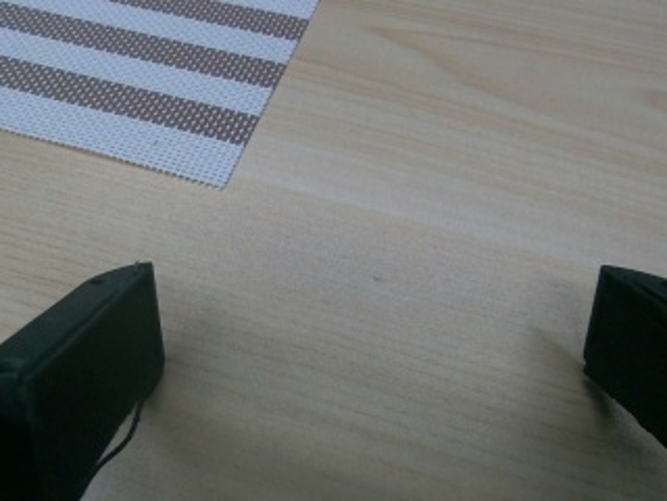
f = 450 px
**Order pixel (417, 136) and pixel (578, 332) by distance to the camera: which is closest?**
pixel (578, 332)

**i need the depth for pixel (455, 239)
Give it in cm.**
11.1

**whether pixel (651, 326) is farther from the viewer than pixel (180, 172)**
No.

